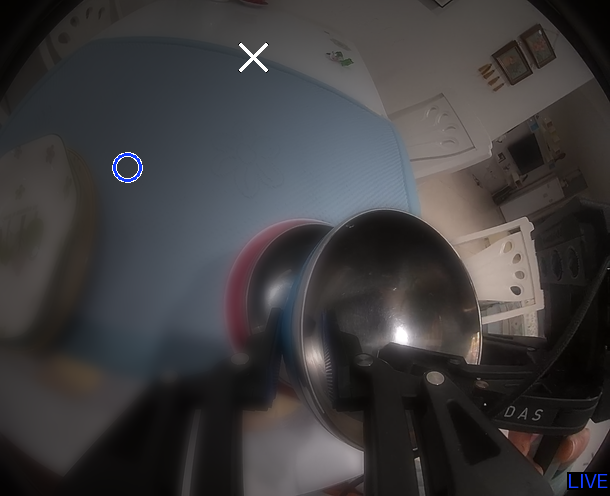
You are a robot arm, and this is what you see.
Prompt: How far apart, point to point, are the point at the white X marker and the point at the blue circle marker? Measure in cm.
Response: around 31.1 centimetres

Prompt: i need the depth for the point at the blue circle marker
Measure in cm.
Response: around 17.5 centimetres

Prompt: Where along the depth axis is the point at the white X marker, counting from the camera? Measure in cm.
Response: around 30.5 centimetres

